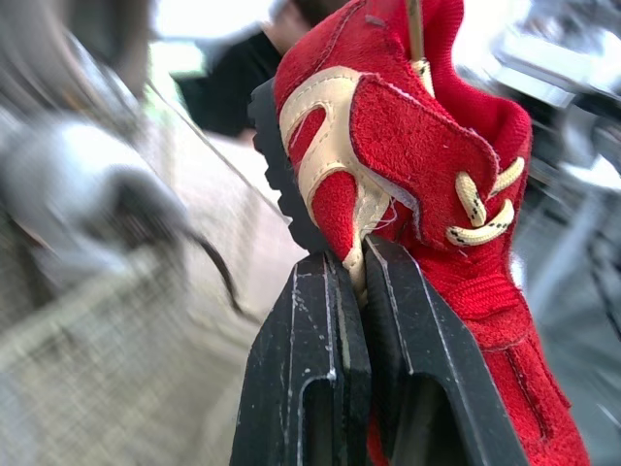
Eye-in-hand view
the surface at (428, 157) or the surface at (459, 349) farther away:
surface at (428, 157)
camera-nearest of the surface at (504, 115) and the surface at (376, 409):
surface at (376, 409)
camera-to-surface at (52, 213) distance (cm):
16.1
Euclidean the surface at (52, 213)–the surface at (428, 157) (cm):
15.6
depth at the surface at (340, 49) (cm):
9.9
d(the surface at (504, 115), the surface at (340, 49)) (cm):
4.5
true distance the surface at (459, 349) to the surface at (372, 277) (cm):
2.4
